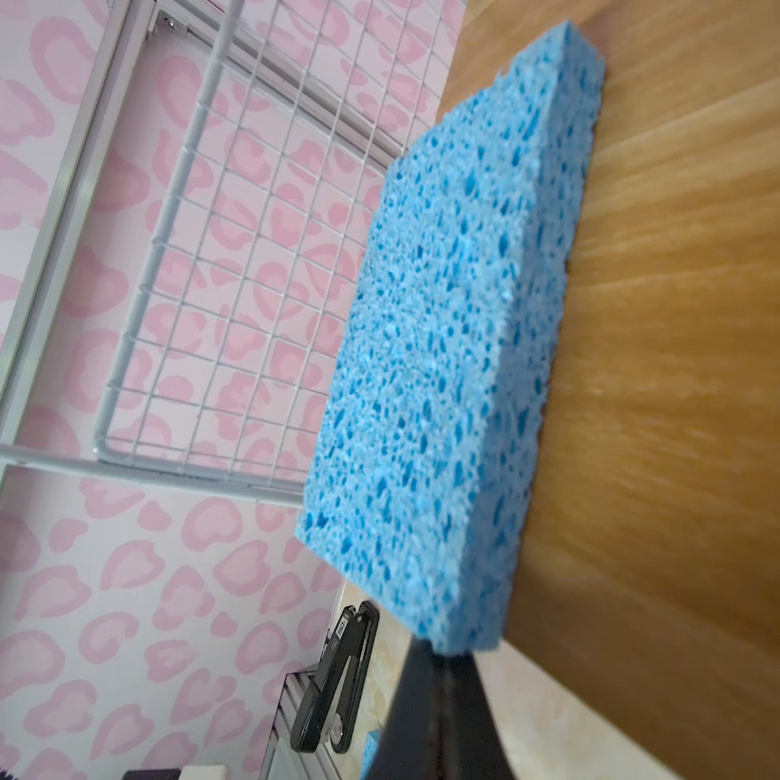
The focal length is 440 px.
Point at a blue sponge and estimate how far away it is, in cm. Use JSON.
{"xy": [450, 351], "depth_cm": 9.3}
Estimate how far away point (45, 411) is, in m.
0.465
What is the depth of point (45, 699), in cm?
49.4
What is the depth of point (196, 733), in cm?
59.3
